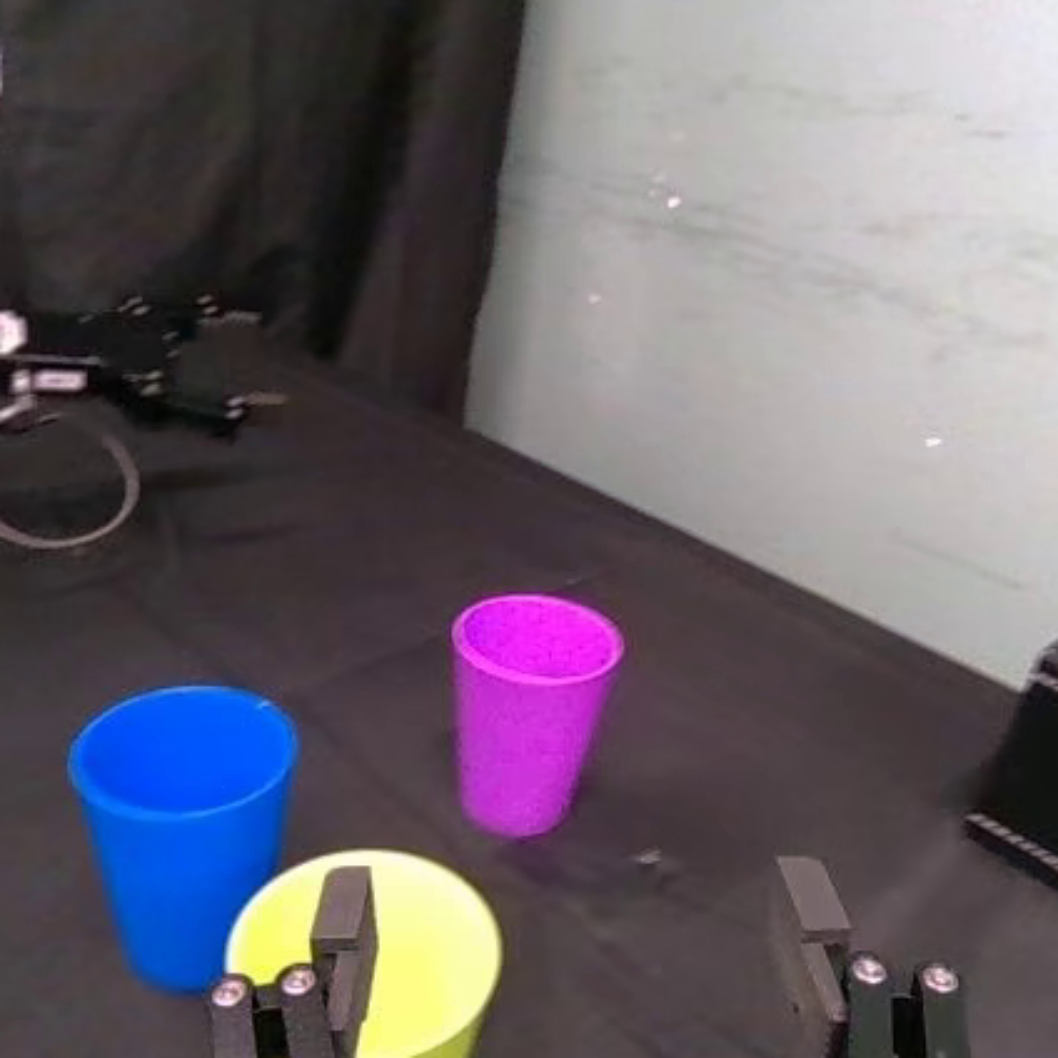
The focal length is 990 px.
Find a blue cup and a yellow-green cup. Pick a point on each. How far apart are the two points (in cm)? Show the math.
Blue cup: at (183, 819), depth ≈ 26.7 cm
Yellow-green cup: at (415, 969), depth ≈ 26.7 cm
Gap across the image ≈ 7.5 cm
Depth gap = 26.7 − 26.7 = 0.0 cm
Total distance = √(gap across the image² + depth gap²) = √(7.5² + 0.0²) = 7.5 cm
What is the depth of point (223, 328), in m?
0.57
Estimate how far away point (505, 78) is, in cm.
94.5
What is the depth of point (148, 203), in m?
0.90
